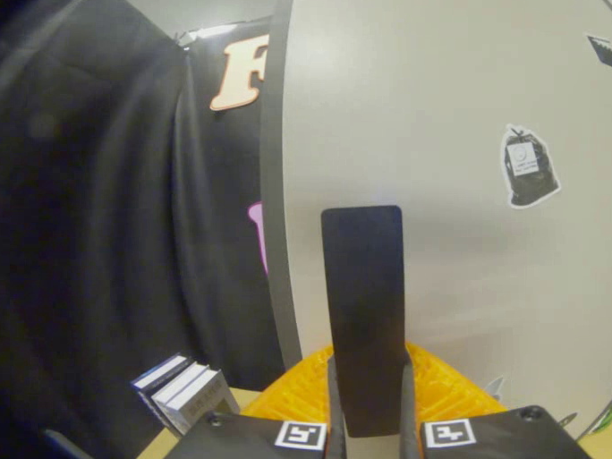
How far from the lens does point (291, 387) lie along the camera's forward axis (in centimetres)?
10.1

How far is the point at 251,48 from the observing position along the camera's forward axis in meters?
0.853

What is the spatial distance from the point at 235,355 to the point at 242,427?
0.884 m

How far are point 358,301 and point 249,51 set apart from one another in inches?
42.80

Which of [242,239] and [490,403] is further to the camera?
[242,239]

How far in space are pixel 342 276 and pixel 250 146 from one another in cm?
80.3

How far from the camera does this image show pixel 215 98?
0.873m

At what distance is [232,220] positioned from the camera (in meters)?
0.839

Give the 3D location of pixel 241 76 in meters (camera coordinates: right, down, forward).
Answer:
(-0.253, -0.583, 0.857)

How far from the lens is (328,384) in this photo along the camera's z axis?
0.335 feet

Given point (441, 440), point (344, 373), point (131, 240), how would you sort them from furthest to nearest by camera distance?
point (131, 240), point (344, 373), point (441, 440)

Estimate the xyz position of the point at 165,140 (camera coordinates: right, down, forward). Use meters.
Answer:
(-0.486, -0.327, 0.864)

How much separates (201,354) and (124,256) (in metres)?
0.433

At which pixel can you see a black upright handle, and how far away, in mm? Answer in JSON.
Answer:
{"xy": [363, 287], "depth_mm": 114}

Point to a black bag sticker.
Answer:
[528, 166]

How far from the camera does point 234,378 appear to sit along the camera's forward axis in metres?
0.834

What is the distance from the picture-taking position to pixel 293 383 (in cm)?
10.4

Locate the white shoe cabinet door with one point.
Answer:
[475, 118]

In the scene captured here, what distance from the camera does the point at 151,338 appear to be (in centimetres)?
76.9

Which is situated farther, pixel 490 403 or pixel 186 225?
pixel 186 225
